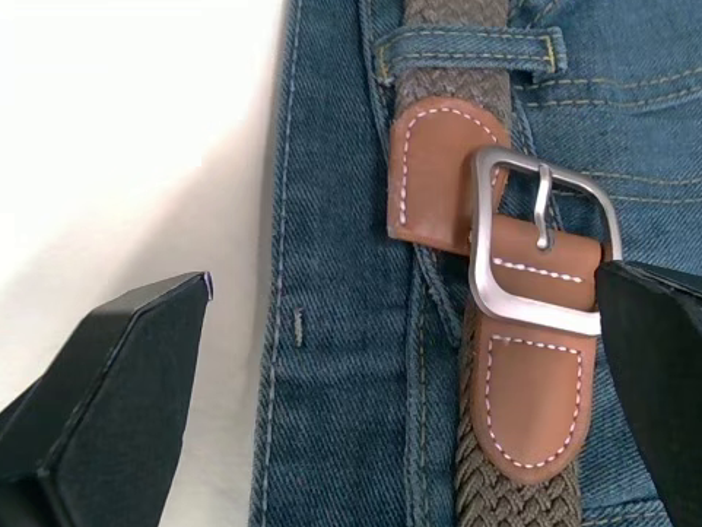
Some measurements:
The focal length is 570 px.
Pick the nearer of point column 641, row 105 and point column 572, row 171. point column 572, row 171
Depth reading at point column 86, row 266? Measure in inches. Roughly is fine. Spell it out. five inches
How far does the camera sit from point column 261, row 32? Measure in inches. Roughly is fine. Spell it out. six inches
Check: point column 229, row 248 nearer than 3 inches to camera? no
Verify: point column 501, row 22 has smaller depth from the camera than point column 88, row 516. no
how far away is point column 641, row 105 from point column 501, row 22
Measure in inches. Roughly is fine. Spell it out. two inches
